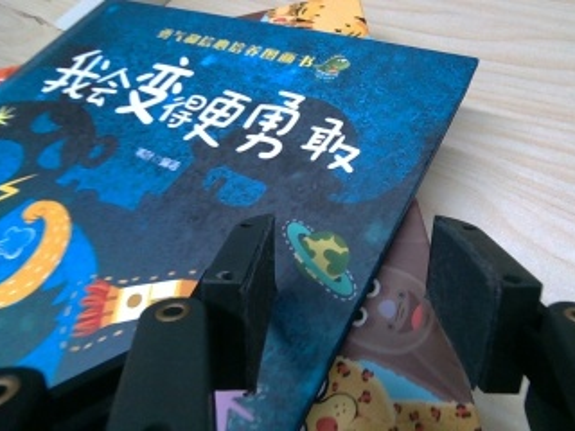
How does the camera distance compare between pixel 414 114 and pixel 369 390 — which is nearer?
pixel 369 390

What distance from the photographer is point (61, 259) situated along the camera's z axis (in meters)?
0.118

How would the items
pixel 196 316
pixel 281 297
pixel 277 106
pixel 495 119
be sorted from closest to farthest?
pixel 196 316, pixel 281 297, pixel 277 106, pixel 495 119

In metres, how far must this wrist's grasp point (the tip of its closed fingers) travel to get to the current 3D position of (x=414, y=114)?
0.054

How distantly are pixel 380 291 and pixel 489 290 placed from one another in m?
0.036

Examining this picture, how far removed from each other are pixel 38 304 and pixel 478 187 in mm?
159

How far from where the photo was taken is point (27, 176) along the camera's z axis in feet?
0.522

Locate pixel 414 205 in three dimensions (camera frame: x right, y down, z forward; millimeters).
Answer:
(36, -3, 108)

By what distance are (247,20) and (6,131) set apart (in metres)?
0.121

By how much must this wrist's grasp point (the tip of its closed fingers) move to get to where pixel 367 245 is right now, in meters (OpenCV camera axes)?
(0.003, 0.001, -0.015)

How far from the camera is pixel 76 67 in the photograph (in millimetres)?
199

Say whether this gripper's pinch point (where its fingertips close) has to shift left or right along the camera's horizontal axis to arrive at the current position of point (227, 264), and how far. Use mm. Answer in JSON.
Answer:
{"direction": "left", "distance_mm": 28}

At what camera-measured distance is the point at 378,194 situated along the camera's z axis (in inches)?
4.22

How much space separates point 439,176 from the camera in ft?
0.544

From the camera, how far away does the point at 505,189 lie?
15.5cm

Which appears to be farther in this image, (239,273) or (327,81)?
(327,81)

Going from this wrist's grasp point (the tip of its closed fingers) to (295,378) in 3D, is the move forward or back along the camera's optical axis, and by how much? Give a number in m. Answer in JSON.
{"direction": "back", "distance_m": 0.029}

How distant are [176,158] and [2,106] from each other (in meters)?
0.113

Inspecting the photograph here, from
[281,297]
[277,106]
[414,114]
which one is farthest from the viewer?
[277,106]

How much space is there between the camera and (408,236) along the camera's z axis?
10.1 centimetres

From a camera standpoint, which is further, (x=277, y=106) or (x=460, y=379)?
(x=277, y=106)

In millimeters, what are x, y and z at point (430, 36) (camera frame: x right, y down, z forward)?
(80, -100, 212)

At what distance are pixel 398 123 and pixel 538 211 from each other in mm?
70

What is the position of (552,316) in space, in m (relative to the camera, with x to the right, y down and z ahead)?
(0.043, 0.016, 0.060)

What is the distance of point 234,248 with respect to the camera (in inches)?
3.16

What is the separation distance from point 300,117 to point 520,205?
9.4cm

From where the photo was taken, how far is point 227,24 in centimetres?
19.4
